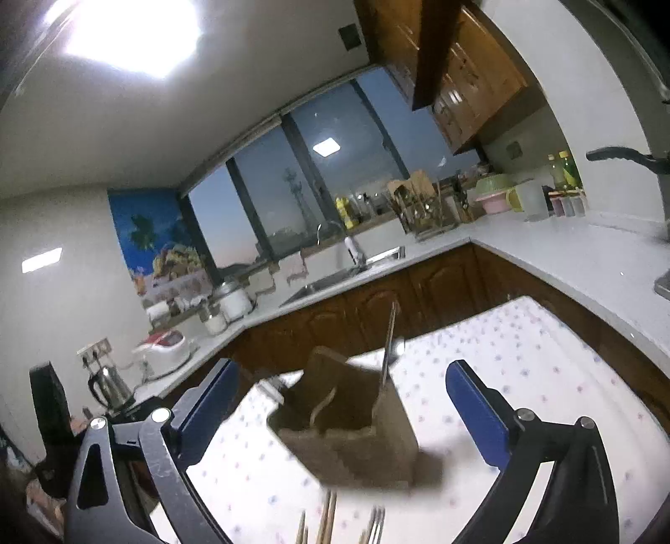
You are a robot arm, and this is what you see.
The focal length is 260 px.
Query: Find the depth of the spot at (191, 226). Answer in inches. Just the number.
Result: 89.1
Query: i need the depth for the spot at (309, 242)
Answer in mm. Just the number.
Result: 2105
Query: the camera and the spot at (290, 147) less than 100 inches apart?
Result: Yes
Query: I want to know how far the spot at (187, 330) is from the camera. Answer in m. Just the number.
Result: 1.716
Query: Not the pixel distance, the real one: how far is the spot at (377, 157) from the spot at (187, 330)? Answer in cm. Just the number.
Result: 198.0
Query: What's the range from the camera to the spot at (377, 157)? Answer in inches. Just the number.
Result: 70.8
